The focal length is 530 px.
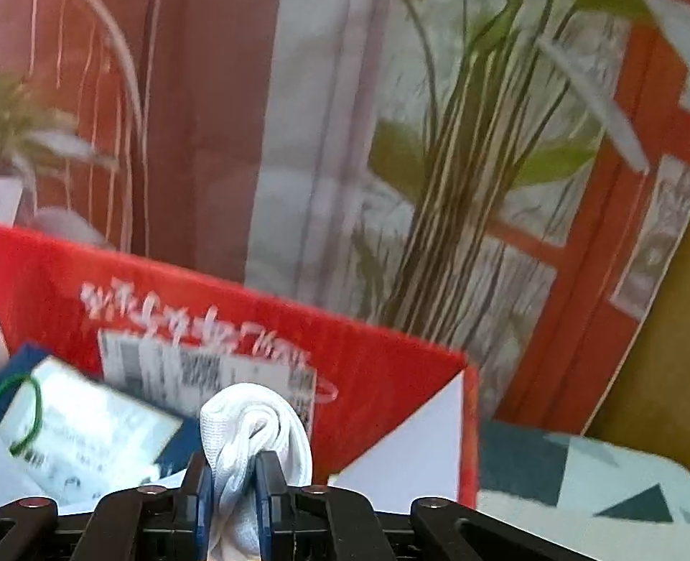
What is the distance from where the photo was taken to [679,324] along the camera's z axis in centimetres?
45.9

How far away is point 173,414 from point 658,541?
0.383 meters

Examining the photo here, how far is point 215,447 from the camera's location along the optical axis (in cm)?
12.0

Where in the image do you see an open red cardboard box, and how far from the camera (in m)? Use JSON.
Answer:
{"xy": [230, 319], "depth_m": 0.272}

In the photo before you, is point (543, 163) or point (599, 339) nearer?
point (543, 163)

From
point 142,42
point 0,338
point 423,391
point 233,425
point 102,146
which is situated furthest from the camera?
point 102,146

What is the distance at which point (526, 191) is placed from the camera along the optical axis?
0.448m

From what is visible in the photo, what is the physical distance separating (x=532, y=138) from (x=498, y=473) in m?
0.269

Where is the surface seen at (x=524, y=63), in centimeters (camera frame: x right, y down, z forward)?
(15.4, -17.7, 40.0)

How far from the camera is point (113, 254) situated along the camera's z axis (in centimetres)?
27.2

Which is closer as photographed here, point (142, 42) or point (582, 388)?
point (142, 42)

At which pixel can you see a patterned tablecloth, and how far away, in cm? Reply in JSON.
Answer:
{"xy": [618, 527], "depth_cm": 34.9}

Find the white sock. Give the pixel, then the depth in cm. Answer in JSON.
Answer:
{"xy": [255, 423], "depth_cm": 12.7}

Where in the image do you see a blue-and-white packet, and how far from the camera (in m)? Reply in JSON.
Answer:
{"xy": [87, 427], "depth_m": 0.247}

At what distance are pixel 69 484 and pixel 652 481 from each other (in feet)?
1.529

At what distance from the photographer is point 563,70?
397 millimetres

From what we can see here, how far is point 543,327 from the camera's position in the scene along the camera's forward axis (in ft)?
1.618

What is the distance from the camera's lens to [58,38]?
42.8cm

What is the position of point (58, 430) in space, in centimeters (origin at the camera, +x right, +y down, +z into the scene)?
(-14.7, 7.7, 24.2)

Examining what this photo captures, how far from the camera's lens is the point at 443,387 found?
10.48 inches

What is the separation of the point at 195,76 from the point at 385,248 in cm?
23.1
